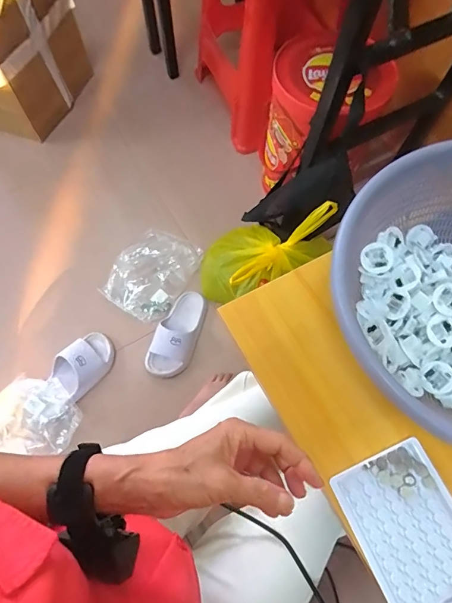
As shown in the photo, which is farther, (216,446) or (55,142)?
(55,142)

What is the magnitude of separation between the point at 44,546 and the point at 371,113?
872mm

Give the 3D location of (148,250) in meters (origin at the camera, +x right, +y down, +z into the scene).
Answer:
(-0.198, -0.131, 0.995)

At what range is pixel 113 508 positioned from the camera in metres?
0.287

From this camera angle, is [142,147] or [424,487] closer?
[424,487]

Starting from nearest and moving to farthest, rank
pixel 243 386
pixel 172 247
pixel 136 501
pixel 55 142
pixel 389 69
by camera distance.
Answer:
pixel 136 501 → pixel 243 386 → pixel 389 69 → pixel 172 247 → pixel 55 142

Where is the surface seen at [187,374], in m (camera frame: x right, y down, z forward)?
(-0.095, 0.178, 0.953)

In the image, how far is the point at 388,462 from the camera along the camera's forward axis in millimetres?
370

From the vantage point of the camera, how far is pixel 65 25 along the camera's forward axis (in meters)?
1.188

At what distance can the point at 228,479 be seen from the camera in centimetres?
27.3

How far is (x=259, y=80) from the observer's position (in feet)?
3.369

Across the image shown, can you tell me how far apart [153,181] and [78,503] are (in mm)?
1294

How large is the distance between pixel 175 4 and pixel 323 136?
83.8 centimetres

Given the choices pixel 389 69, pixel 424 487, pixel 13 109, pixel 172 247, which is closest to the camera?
pixel 424 487

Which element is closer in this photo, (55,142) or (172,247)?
(172,247)

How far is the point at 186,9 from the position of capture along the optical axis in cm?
124.3

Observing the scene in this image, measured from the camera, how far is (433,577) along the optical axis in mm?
340

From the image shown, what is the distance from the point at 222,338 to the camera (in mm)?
947

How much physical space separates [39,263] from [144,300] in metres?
0.752

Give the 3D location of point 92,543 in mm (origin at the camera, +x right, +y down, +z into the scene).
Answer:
(-100, 181, 291)

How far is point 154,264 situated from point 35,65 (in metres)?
0.643

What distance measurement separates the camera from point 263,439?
0.301 metres

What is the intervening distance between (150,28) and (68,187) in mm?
595
